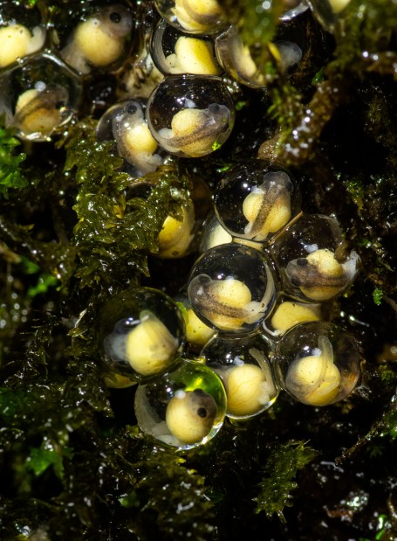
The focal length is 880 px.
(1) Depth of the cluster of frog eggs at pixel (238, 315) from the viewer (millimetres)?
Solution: 49
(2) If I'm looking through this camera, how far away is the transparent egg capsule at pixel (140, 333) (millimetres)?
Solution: 47
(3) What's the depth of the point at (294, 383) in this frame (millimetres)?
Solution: 50
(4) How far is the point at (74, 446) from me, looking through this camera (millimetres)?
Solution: 51
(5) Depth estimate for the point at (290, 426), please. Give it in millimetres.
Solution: 58
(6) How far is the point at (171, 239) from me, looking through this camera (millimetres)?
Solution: 54
